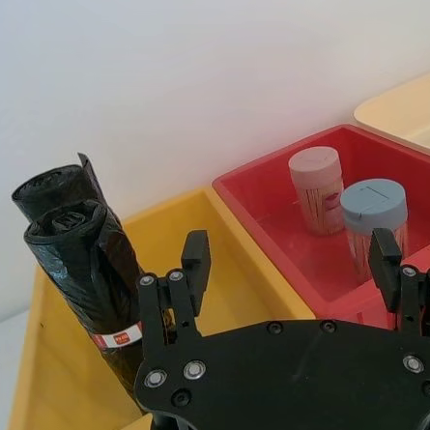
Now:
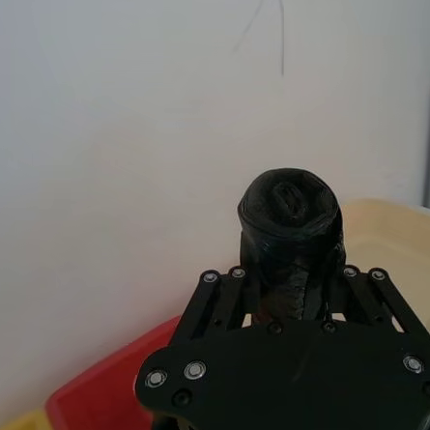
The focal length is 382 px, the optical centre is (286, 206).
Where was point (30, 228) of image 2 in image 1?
[177, 20]
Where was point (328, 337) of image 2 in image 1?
on the gripper
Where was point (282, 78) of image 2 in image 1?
out of view
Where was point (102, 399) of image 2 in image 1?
[241, 195]
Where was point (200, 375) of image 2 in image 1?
on the gripper
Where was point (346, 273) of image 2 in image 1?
on the gripper
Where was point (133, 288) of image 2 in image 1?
[264, 102]
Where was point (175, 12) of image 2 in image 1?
out of view
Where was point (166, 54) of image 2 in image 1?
out of view
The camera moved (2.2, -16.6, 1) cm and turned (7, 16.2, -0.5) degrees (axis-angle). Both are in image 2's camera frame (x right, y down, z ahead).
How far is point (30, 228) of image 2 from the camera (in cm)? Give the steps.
Same point in image 1: (177, 20)
Lens distortion: small
Corrected for the turn = (177, 20) rotated by (-7, -16.2, 0.5) degrees = (58, 54)
Disparity in y = 54 - 228 = -174 px
Pixels from centre = 54 - 206 = -152 px
Depth = (focal length * move down - pixels from centre * move ahead) / disparity = (382 * (-16.6) - (-152) * 1) / (-174) = (-6341.2 - (-152)) / (-174) = -6189.2 / (-174) = 35.6 cm
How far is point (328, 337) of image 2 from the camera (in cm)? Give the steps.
Same point in image 1: it moves with the camera, so can't triangulate
Depth: about 11.2 cm
